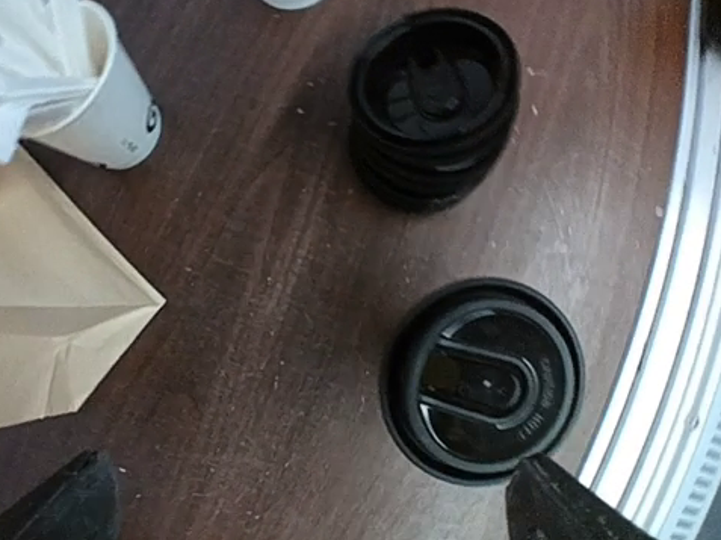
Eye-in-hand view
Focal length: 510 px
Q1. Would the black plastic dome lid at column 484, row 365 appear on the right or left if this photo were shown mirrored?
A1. Left

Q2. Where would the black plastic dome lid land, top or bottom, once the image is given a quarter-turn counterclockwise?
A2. Top

